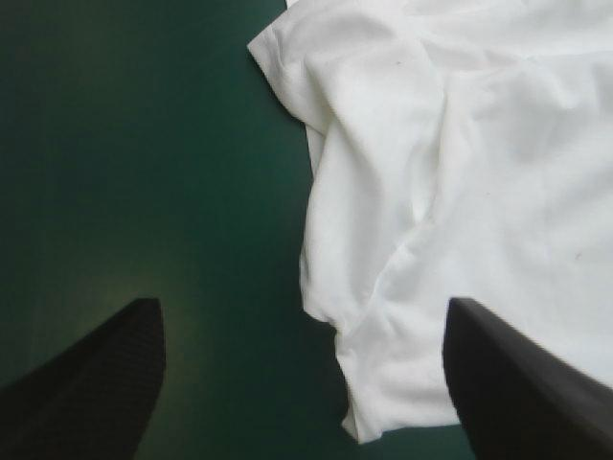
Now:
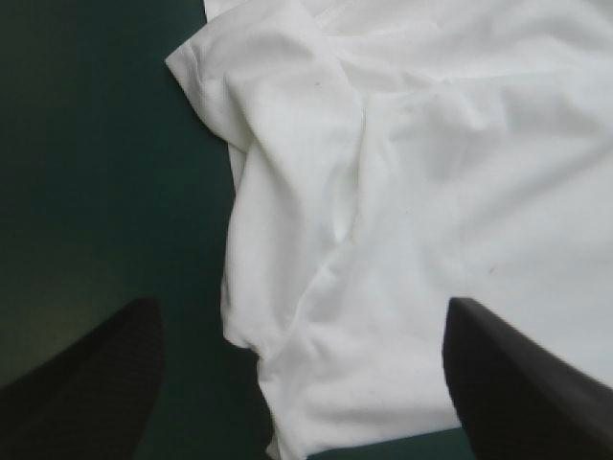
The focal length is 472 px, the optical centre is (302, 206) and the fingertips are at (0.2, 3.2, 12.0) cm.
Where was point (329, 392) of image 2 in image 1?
[405, 371]
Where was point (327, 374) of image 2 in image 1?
[403, 352]
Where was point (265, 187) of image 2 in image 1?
[345, 166]
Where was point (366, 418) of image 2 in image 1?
[442, 398]
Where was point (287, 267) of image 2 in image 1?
[365, 245]
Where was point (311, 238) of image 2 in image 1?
[390, 216]
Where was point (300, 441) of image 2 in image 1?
[376, 417]
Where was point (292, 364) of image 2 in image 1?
[369, 340]
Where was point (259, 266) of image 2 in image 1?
[337, 243]
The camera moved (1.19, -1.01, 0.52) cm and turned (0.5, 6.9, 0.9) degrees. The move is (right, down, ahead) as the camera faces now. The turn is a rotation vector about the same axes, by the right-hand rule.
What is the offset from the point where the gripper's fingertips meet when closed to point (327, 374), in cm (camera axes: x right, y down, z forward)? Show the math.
Same point in image 1: (403, 352)
Lens distortion: small
Without the rotation = (403, 352) rotated by (-0.5, -6.9, -0.9) degrees = (347, 353)
Parallax in y = 353 − 374 = -21 px
Pixels from centre = 353 − 206 = 147 px
Depth = (focal length × move down − pixels from centre × move ahead) / parallax = (472 × (-1.01) − 147 × 0.52) / (-21) = (-476.72 − 76.44) / (-21) = -553.16 / (-21) = 26.3 cm
Right of the camera = (x − centre x) × depth / focal length = (327 − 302) × 26.3 / 472 = 1.4 cm
Down from the camera = (y − centre y) × depth / focal length = (374 − 206) × 26.3 / 472 = 9.4 cm
Offset = (right, down, depth) − fingertips = (1.4, 9.4, 26.3) − (0.2, 3.2, 12.0) = (1.2, 6.2, 14.3) cm
Between the fingers? no
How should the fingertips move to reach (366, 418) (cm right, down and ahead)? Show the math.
Same point in image 1: (442, 398)
Lens distortion: small
Without the rotation = (442, 398) rotated by (-0.5, -6.9, -0.9) degrees = (385, 396)
Parallax in y = 396 − 418 = -22 px
Pixels from centre = 396 − 206 = 190 px
Depth = (focal length × move down − pixels from centre × move ahead) / parallax = (472 × (-1.01) − 190 × 0.52) / (-22) = (-476.72 − 98.8) / (-22) = -575.52 / (-22) = 26.2 cm
Right of the camera = (x − centre x) × depth / focal length = (366 − 302) × 26.2 / 472 = 3.6 cm
Down from the camera = (y − centre y) × depth / focal length = (418 − 206) × 26.2 / 472 = 11.8 cm
Offset = (right, down, depth) − fingertips = (3.6, 11.8, 26.2) − (0.2, 3.2, 12.0) = (3.4, 8.6, 14.2) cm
Between the fingers? no
